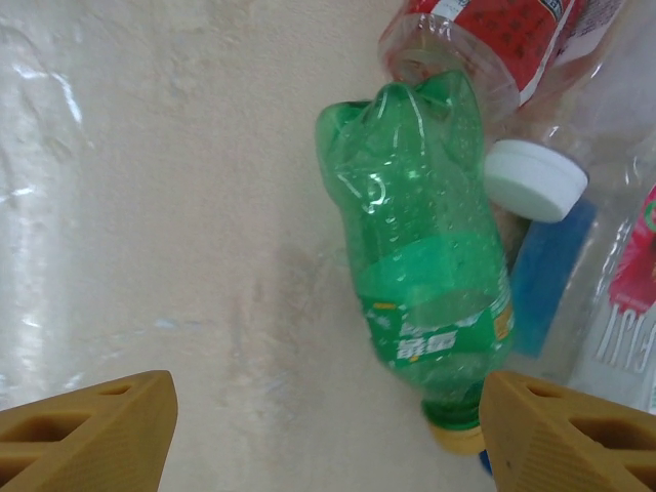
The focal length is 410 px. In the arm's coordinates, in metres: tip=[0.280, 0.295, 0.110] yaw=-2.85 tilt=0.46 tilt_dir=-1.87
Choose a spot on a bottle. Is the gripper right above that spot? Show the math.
Bottle: at (400, 153)
Going straight down, the gripper lands at: (274, 298)
Error right in the picture ≈ 0.036 m
Error up in the picture ≈ 0.061 m
Picture right, in the arm's axes = (cos(yaw), sin(yaw)) = (cos(-2.85), sin(-2.85)) = (-0.958, -0.287)
Picture up, in the arm's axes = (-sin(yaw), cos(yaw)) = (0.287, -0.958)
Move = error right × picture right + error up × picture up = 0.036 × (-0.958, -0.287) + 0.061 × (0.287, -0.958) = (-0.017, -0.069) m
Target = tip + move = (0.280, 0.295) + (-0.017, -0.069) = (0.263, 0.226) m
Distance to move = √((-0.017)² + (-0.069)²) = 0.071 m
Lined up (within 0.02 m)? 0.071 ≥ 0.02, so no
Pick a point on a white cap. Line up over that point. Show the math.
White cap: at (534, 181)
Going straight down, the gripper lands at: (274, 298)
Error right in the picture ≈ 0.093 m
Error up in the picture ≈ 0.052 m
Picture right, in the arm's axes = (cos(yaw), sin(yaw)) = (cos(-2.85), sin(-2.85)) = (-0.958, -0.287)
Picture up, in the arm's axes = (-sin(yaw), cos(yaw)) = (0.287, -0.958)
Move = error right × picture right + error up × picture up = 0.093 × (-0.958, -0.287) + 0.052 × (0.287, -0.958) = (-0.074, -0.077) m
Target = tip + move = (0.280, 0.295) + (-0.074, -0.077) = (0.206, 0.218) m
Distance to move = √((-0.074)² + (-0.077)²) = 0.107 m
Lined up before moving (within 0.02 m)? 0.107 ≥ 0.02, so no
